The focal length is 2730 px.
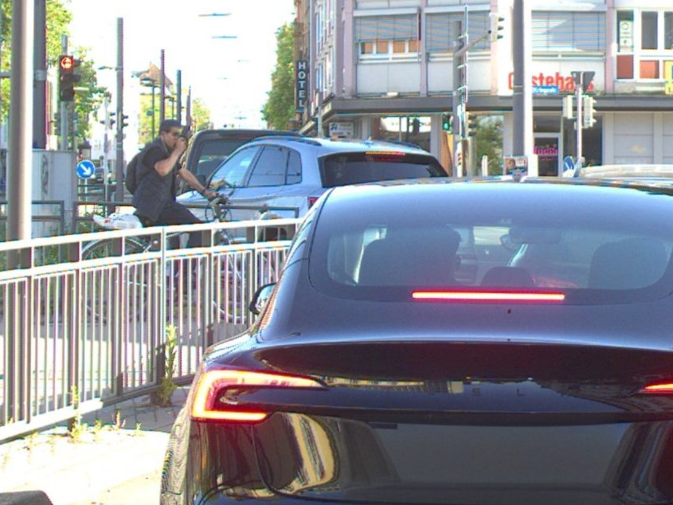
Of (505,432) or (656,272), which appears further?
(656,272)

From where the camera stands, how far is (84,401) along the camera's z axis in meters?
13.0

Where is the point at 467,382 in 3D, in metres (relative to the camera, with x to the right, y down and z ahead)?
(0.33, 0.33, 6.92)

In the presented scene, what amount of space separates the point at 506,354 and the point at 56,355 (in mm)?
6078

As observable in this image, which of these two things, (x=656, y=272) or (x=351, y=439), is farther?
(x=656, y=272)

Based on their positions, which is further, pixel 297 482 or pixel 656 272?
pixel 656 272

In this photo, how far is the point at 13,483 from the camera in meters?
11.4

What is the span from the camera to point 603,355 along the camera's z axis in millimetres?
6853

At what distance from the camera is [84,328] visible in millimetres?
12938

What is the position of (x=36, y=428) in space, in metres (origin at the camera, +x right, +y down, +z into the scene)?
(-1.37, 0.80, 12.55)

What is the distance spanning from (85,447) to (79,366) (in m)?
0.45

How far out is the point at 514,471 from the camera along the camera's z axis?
6.84m

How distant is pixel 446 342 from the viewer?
687cm

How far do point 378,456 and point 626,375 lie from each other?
2.35ft

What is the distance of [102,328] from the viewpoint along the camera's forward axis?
13169 mm

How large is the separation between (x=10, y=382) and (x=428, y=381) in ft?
17.6

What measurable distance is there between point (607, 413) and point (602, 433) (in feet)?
0.19

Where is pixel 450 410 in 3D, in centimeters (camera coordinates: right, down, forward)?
(29, 39, 686)

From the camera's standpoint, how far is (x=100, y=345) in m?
13.2

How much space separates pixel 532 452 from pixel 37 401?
5.88m

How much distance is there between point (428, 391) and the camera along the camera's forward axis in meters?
6.90
